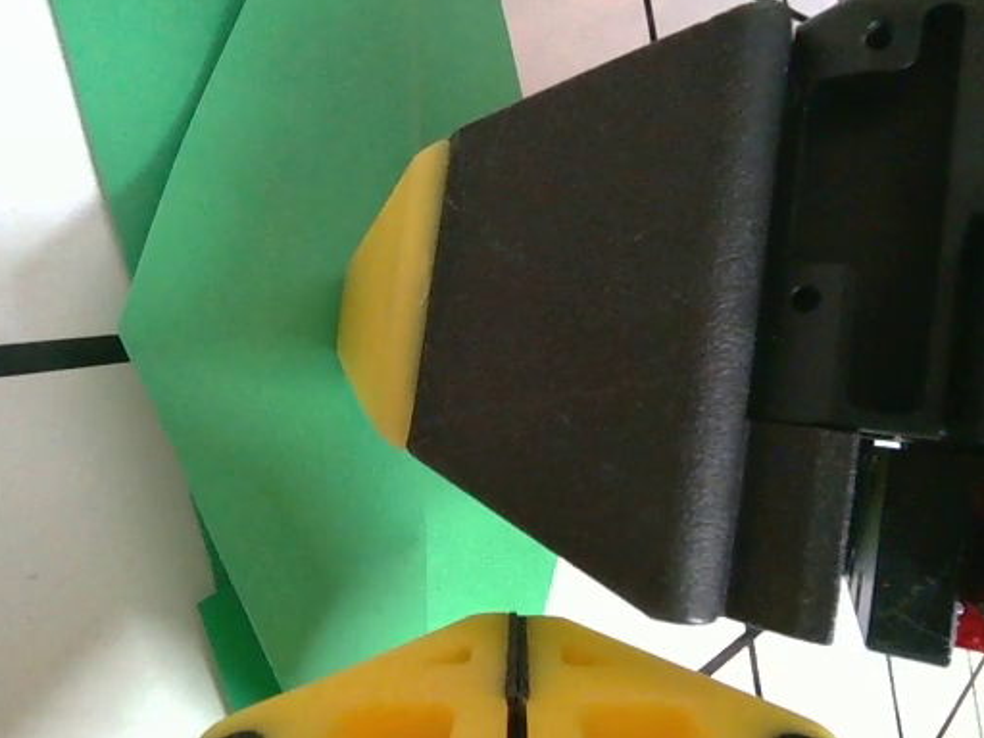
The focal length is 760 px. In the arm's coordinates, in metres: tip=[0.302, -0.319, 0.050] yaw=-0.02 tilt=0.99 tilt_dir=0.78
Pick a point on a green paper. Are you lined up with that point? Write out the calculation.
Green paper: at (354, 552)
Spot straight below the gripper: (334, 619)
Gap right in the picture ≈ 0.003 m
Gap up in the picture ≈ 0.010 m
Picture right, in the arm's axes = (cos(yaw), sin(yaw)) = (cos(-0.02), sin(-0.02)) = (1.000, -0.020)
Picture up, in the arm's axes = (-sin(yaw), cos(yaw)) = (0.020, 1.000)
Move = gap right × picture right + gap up × picture up = 0.003 × (1.000, -0.020) + 0.010 × (0.020, 1.000) = (0.003, 0.010) m
Target = tip + move = (0.302, -0.319) + (0.003, 0.010) = (0.305, -0.309) m
Distance to move = √(0.003² + 0.010²) = 0.010 m
Lined up (within 0.02 m)? 0.010 < 0.02, so yes
